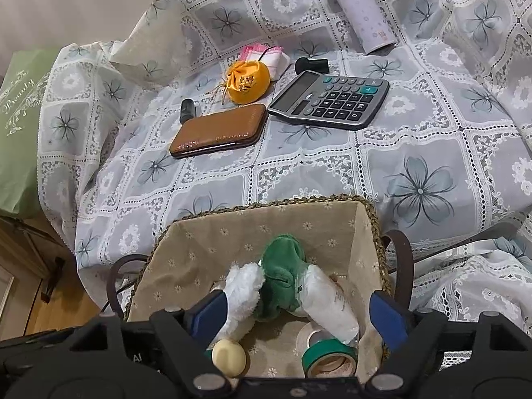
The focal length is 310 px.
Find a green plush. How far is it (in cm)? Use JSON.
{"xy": [284, 270], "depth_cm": 28.0}
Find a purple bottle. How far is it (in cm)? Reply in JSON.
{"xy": [360, 6], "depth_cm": 42.1}
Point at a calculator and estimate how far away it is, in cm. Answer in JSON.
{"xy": [331, 98], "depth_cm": 39.1}
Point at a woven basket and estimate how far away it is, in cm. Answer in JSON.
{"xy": [252, 230], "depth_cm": 32.8}
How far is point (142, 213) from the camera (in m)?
0.383
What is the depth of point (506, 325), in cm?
7.3
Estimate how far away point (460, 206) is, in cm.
26.3
